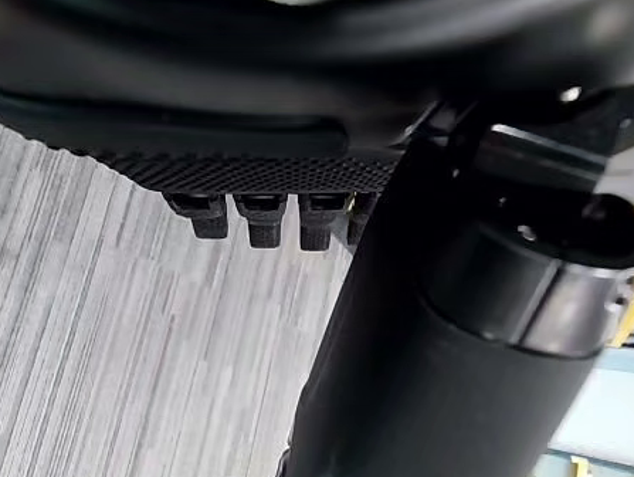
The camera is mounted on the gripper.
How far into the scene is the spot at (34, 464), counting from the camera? 66.6 cm.
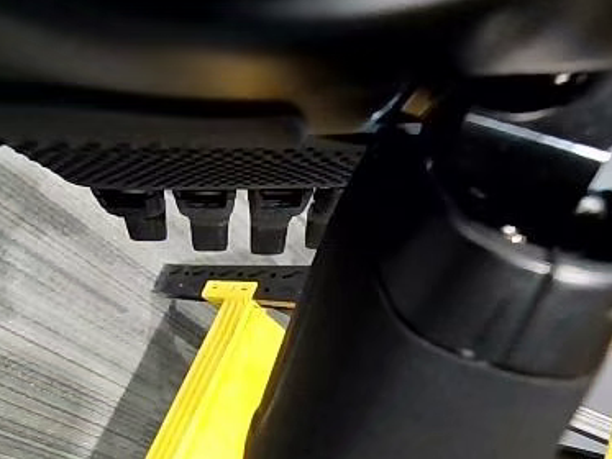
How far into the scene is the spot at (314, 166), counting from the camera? 8.8 cm.
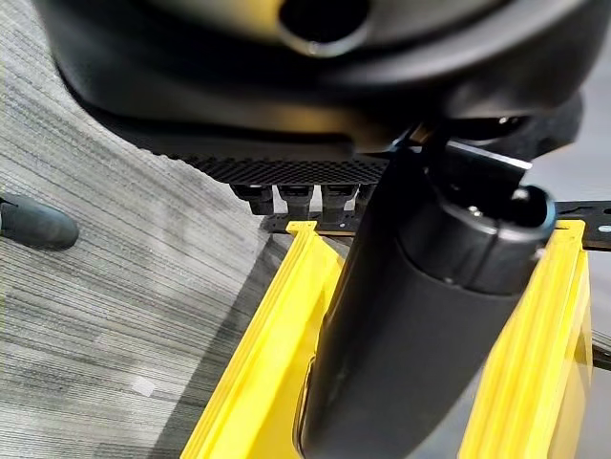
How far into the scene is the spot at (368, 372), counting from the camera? 8.1 cm.
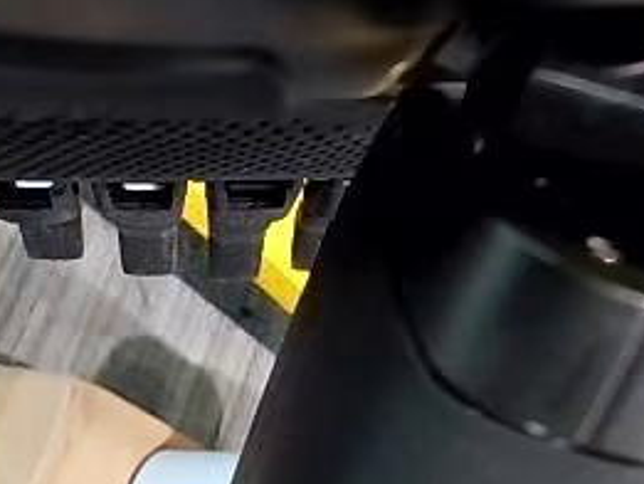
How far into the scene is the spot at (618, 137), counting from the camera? 6.7 cm.
